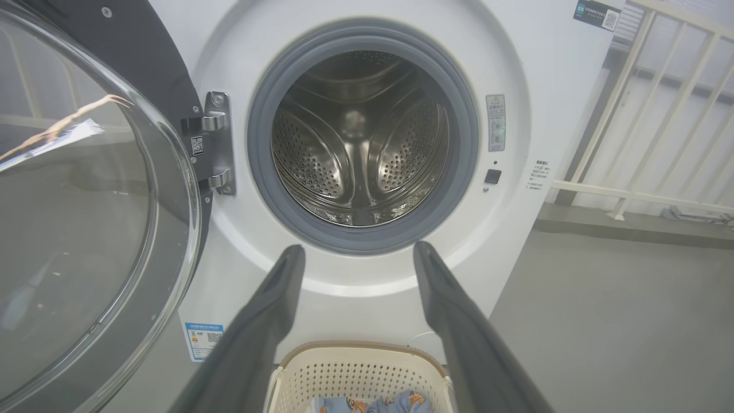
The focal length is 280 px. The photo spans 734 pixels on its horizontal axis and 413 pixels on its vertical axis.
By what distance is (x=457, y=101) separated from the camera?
1.194 ft

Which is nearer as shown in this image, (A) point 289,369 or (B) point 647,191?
(A) point 289,369

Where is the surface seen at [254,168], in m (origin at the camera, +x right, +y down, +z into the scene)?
(-0.146, -0.043, 0.375)

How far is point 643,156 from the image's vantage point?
1.138 m

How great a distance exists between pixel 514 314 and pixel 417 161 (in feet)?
2.044

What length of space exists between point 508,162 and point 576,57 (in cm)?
15.4

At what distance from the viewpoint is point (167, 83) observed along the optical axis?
25.0cm

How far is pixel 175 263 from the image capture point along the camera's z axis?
0.288 meters

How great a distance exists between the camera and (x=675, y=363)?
0.680 meters

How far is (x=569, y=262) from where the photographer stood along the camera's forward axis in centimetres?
105.9

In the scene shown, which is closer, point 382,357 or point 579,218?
point 382,357

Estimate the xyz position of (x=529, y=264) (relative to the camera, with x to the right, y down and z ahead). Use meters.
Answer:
(0.593, 0.230, 1.018)

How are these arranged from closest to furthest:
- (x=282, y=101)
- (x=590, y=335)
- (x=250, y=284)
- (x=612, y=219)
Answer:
(x=282, y=101) → (x=250, y=284) → (x=590, y=335) → (x=612, y=219)

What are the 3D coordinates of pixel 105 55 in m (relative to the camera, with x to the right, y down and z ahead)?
(-0.188, -0.106, 0.195)

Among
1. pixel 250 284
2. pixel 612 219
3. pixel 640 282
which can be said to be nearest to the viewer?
pixel 250 284

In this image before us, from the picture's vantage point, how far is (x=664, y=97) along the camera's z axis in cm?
102.4

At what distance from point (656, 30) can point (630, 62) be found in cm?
12.5

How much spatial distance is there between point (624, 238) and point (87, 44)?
1689mm

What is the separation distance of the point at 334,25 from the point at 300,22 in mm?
38

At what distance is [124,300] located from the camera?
0.862 ft

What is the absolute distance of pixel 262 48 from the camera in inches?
12.77

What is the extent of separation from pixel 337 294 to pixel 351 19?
1.318ft

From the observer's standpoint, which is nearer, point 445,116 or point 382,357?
point 445,116
